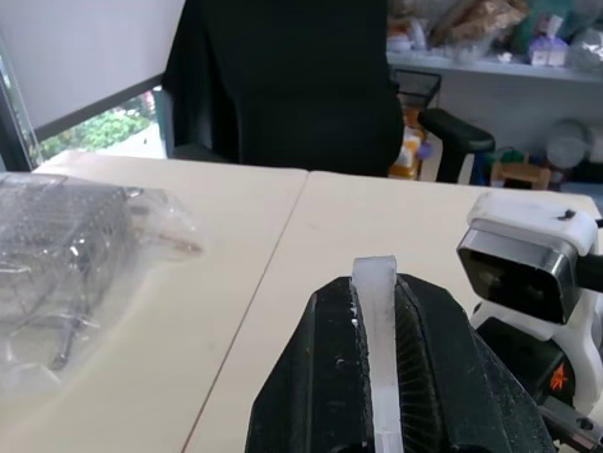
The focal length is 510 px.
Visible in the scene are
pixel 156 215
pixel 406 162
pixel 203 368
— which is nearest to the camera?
pixel 203 368

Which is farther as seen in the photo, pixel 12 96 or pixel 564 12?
pixel 564 12

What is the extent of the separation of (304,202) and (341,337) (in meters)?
0.55

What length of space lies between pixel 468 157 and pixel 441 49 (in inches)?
20.63

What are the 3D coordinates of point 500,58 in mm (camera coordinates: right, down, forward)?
(564, -478, 1422)

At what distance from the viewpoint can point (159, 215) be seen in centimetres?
50.1

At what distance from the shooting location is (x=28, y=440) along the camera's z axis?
328 mm

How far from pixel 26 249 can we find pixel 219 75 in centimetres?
78.4

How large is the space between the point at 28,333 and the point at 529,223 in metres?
0.33

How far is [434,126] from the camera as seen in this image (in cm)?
111.8

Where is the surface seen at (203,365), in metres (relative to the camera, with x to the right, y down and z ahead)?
(-0.075, 0.108, 0.387)

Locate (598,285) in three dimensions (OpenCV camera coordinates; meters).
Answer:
(0.113, 0.022, 0.183)

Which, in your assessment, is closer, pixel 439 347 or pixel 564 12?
pixel 439 347

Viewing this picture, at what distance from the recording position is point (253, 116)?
1.05m

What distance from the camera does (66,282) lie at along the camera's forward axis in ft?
1.27

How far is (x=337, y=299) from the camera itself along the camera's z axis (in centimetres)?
8.3

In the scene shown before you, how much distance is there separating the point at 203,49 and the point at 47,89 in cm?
32.7

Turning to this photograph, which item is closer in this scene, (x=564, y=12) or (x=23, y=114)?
(x=23, y=114)

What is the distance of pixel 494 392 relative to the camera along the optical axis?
0.208 ft

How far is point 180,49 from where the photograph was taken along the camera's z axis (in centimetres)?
115.1

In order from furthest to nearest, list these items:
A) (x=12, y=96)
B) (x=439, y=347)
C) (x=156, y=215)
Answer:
(x=12, y=96), (x=156, y=215), (x=439, y=347)

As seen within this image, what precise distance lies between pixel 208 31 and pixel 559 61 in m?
0.95

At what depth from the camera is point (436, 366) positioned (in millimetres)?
65
